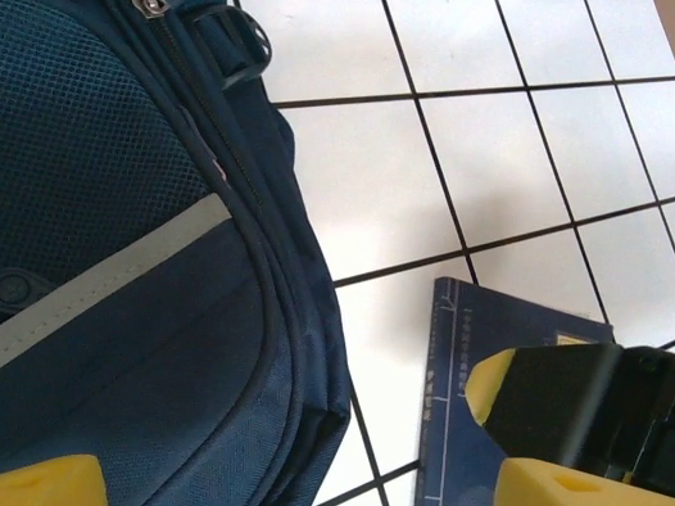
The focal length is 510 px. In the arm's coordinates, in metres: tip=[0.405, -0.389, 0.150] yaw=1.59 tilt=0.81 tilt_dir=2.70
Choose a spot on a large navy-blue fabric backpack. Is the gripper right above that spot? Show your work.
Large navy-blue fabric backpack: at (109, 289)
Spot straight below the gripper: (203, 456)
Offset right in the image ≈ -0.031 m
Offset up in the image ≈ 0.049 m
Image right, in the arm's axes = (cos(yaw), sin(yaw)) = (cos(1.59), sin(1.59)) = (-0.019, 1.000)
Image up, in the arm's axes = (-sin(yaw), cos(yaw)) = (-1.000, -0.019)
Move = offset right × image right + offset up × image up = -0.031 × (-0.019, 1.000) + 0.049 × (-1.000, -0.019) = (-0.048, -0.032) m
Target = tip + move = (0.405, -0.389) + (-0.048, -0.032) = (0.357, -0.421) m
Distance to move = √((-0.048)² + (-0.032)²) = 0.058 m
Lined up (within 0.02 m)? 0.058 ≥ 0.02, so no
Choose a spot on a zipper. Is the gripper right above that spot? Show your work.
Zipper: at (152, 10)
Spot straight below the gripper: (203, 456)
Offset right in the image ≈ -0.025 m
Offset up in the image ≈ 0.160 m
Image right, in the arm's axes = (cos(yaw), sin(yaw)) = (cos(1.59), sin(1.59)) = (-0.019, 1.000)
Image up, in the arm's axes = (-sin(yaw), cos(yaw)) = (-1.000, -0.019)
Move = offset right × image right + offset up × image up = -0.025 × (-0.019, 1.000) + 0.160 × (-1.000, -0.019) = (-0.160, -0.028) m
Target = tip + move = (0.405, -0.389) + (-0.160, -0.028) = (0.245, -0.417) m
Distance to move = √((-0.160)² + (-0.028)²) = 0.162 m
Lined up (within 0.02 m)? 0.162 ≥ 0.02, so no
